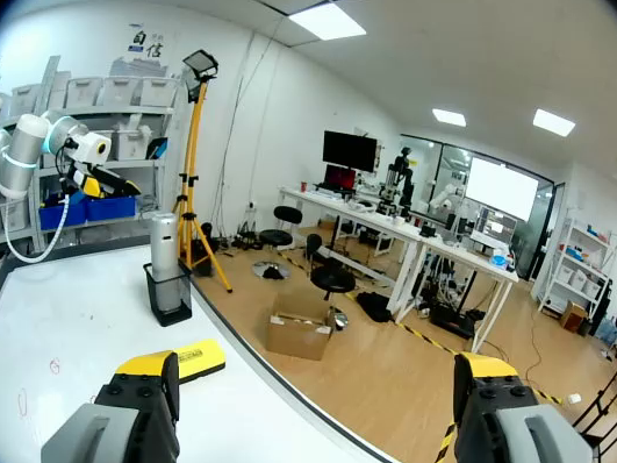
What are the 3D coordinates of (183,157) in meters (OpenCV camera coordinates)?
(-1.279, -0.773, 2.197)

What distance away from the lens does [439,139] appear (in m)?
4.92

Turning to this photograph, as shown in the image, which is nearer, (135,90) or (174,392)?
(174,392)

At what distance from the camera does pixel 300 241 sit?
3.23 meters

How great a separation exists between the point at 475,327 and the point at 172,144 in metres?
3.52

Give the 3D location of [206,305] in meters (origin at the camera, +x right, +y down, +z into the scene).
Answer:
(-0.215, 0.150, 0.463)

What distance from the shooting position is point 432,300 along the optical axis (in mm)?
2246

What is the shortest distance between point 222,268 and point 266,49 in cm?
265.0

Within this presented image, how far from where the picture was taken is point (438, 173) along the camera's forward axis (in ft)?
16.78

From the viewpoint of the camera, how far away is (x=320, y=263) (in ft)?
9.03

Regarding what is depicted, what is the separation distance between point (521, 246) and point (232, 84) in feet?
20.30

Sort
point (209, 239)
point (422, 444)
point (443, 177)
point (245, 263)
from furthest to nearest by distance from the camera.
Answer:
1. point (443, 177)
2. point (245, 263)
3. point (209, 239)
4. point (422, 444)

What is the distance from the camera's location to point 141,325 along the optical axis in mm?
352

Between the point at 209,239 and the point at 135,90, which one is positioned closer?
the point at 135,90

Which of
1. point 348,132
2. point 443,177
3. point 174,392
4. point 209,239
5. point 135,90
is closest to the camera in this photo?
point 174,392

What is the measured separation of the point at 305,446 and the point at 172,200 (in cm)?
253.5

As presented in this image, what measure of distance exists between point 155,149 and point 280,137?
181.3 centimetres

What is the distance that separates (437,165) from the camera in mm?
5079

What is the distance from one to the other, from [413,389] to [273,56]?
3.62 metres

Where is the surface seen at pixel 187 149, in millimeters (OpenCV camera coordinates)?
(-1075, -746, 1917)

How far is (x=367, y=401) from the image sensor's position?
3.451ft

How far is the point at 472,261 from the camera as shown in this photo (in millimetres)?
1358

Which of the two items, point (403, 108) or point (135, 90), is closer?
point (135, 90)
